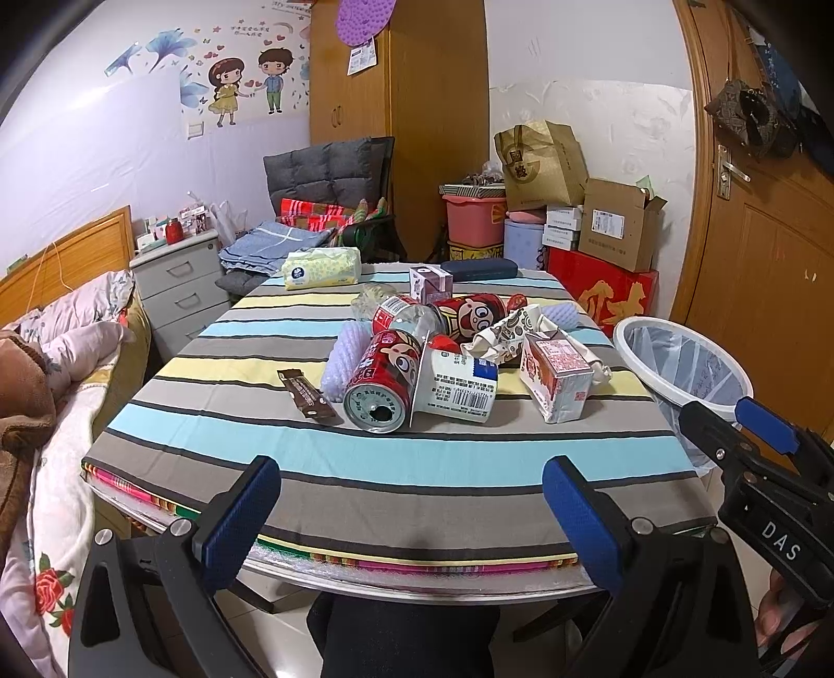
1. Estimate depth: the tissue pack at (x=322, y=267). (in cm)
about 51.0 centimetres
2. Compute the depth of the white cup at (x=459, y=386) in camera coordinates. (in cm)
about 22.7 centimetres
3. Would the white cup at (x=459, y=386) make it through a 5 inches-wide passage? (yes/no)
yes
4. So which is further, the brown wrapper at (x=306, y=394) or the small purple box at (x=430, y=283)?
the small purple box
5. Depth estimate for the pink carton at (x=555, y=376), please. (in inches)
about 8.8 inches
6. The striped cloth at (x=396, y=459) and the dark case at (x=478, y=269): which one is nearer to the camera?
the striped cloth
